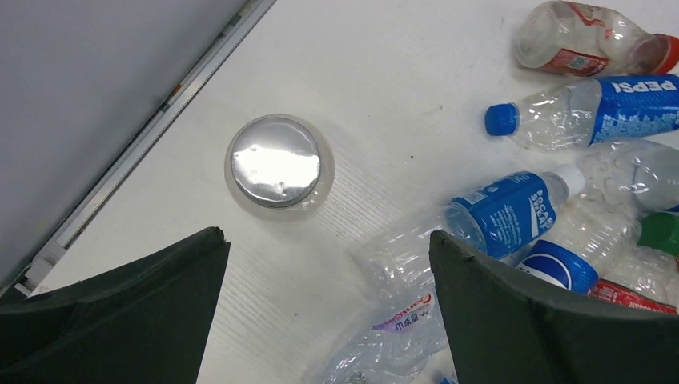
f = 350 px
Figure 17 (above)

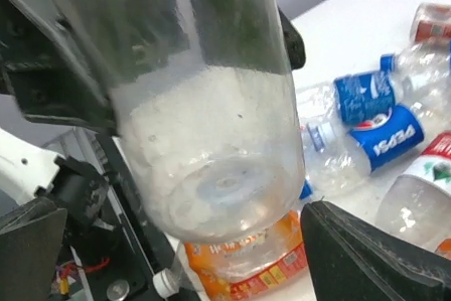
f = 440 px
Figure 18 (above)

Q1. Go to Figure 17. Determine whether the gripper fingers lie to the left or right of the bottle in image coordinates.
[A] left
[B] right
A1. A

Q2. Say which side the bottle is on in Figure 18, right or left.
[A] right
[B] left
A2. A

